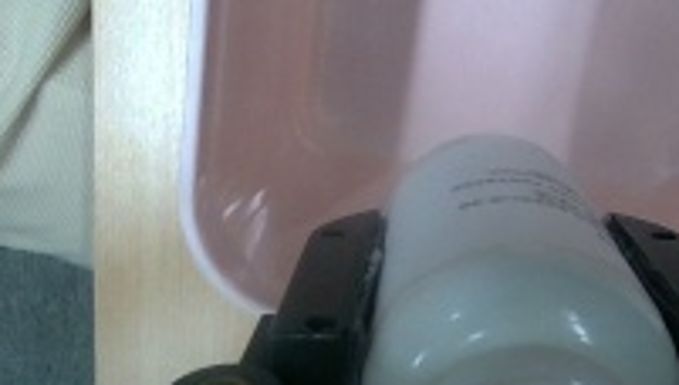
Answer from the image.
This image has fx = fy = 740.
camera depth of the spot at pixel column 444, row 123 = 26 centimeters
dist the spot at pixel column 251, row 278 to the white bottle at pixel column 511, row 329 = 8 centimeters
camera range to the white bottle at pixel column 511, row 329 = 7 centimeters
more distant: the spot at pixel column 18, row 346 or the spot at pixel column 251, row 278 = The spot at pixel column 18, row 346
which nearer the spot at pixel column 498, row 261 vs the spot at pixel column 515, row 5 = The spot at pixel column 498, row 261
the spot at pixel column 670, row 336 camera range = 8 centimeters
